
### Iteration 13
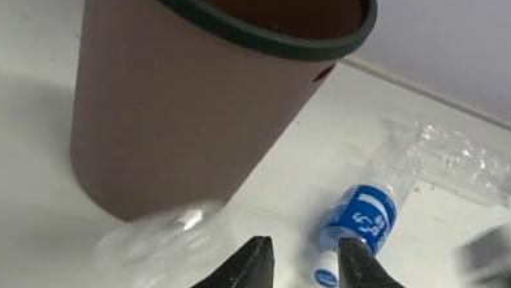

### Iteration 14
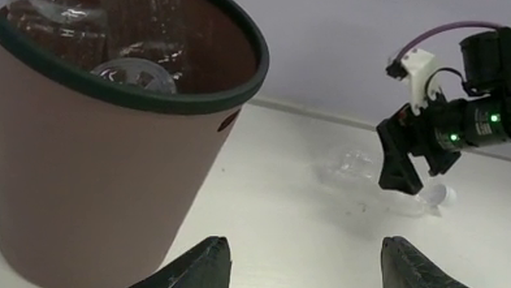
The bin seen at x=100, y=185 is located 24.8cm from the end effector's fingertips.
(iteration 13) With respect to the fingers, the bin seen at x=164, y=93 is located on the left.
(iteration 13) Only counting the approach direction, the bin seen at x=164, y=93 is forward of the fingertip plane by 16.7cm.
